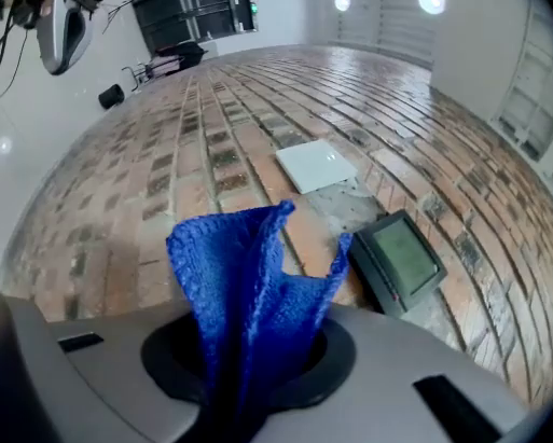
Give the pixel coordinates of a panel. Format: JSON
=> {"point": [401, 259]}
Estimate the camera's range to the surface at [175, 111]. Use m. Format: JSON
=> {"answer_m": 0.439}
What's the z-distance of the surface at [222, 79] from the camera (m)? Format: JSON
=> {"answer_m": 0.653}
